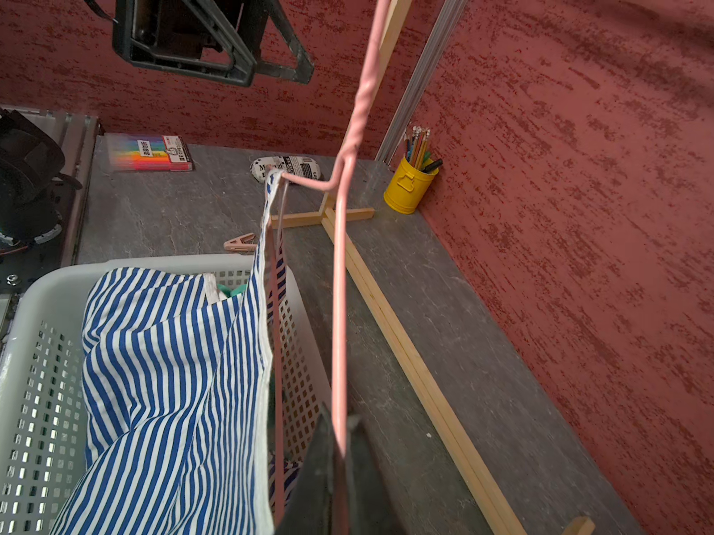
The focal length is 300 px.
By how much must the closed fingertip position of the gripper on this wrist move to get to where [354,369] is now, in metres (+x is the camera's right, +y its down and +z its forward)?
(0.001, 0.097, 0.367)

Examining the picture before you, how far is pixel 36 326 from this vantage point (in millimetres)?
256

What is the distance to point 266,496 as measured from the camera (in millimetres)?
85

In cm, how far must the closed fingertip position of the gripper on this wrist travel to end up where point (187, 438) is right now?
22.6

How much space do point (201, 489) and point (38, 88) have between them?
722 mm

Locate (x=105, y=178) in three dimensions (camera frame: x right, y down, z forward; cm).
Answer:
(-44.8, -14.8, 49.5)

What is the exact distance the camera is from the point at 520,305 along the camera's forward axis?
628mm

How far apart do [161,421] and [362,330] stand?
0.317m

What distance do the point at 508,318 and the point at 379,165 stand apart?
514 mm

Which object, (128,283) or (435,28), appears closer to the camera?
(128,283)

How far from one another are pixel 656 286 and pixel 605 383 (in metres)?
0.160

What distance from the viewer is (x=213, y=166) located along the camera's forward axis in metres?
0.618

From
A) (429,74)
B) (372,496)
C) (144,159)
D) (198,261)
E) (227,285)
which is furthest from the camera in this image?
(429,74)

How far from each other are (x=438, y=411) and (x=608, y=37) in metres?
0.581

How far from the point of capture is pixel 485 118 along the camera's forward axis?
0.662m

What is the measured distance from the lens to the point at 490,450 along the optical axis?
1.544 feet

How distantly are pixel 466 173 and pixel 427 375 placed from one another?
0.459m

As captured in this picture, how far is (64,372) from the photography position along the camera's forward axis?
0.281 m

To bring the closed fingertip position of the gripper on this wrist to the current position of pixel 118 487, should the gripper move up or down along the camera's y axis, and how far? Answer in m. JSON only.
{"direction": "down", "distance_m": 0.113}

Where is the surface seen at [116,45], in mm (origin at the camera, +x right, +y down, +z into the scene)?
(-150, -129, 173)

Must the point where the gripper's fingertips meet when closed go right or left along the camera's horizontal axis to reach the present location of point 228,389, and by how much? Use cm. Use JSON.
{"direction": "left", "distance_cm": 9.7}

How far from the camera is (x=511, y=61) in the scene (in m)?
0.605

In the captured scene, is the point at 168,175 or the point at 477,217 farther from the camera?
the point at 477,217

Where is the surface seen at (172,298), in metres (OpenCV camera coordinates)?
(-0.182, 0.029, 0.282)

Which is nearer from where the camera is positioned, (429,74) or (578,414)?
(578,414)

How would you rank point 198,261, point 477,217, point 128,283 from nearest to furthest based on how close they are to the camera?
point 128,283
point 198,261
point 477,217

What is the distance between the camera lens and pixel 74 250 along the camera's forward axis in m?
0.401
